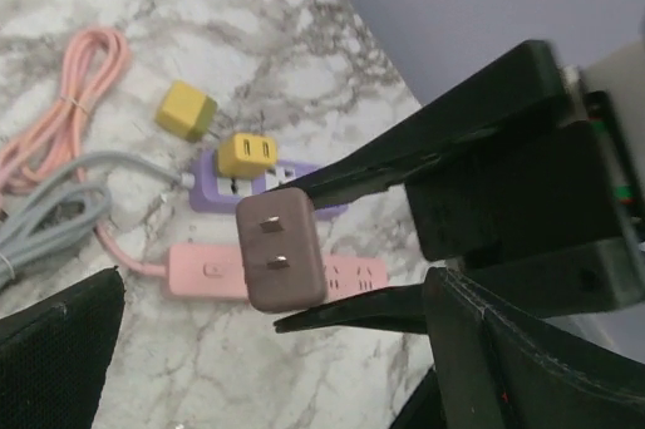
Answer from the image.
Input: A gripper starting at the camera moves straight at a fixed speed. Which of the plug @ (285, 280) or the purple socket strip takes less time to reach?
A) the plug
B) the purple socket strip
Output: A
Input: After rotating the image 180 degrees, would the purple socket strip be shown higher than the plug?
A) no
B) yes
Output: A
Input: Which half, bottom or top, does the purple socket strip occupy after the frame is given a three-quarter turn clockwise?
A) bottom
B) top
Output: A
Input: Which half of the photo would a careless crop have to discard to lose the purple socket strip, right or left?
A) right
B) left
Output: B
Input: Trimming the picture strip by strip from its bottom, does the purple socket strip survive longer than the plug?
A) yes
B) no
Output: A
